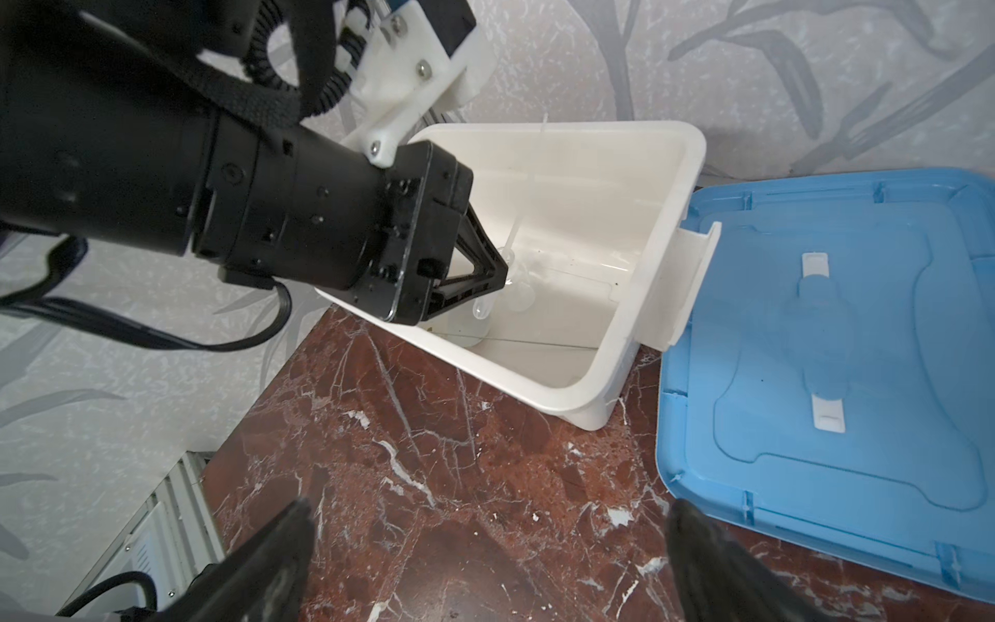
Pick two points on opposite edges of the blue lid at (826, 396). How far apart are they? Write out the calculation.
Real span ≈ 33.2 cm
Endpoints: (826, 176), (826, 552)
Span in pixels = 552 - 176 = 376 px
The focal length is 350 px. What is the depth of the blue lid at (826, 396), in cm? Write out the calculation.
Distance = focal length * real span / span in pixels = 350 * 33.2 / 376 = 30.9 cm
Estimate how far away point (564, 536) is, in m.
0.326
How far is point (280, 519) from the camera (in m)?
0.083
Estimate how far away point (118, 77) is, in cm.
9.1
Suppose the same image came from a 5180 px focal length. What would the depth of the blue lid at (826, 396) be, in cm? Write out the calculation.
Distance = focal length * real span / span in pixels = 5180 * 33.2 / 376 = 457.4 cm
